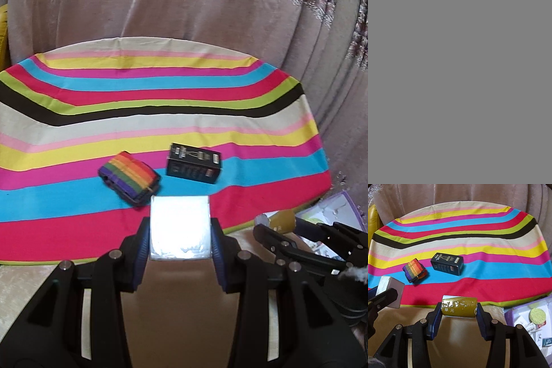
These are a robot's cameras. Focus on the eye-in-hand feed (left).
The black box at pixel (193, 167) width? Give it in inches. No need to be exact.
2 in
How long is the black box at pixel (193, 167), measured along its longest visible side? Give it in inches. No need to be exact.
3 in
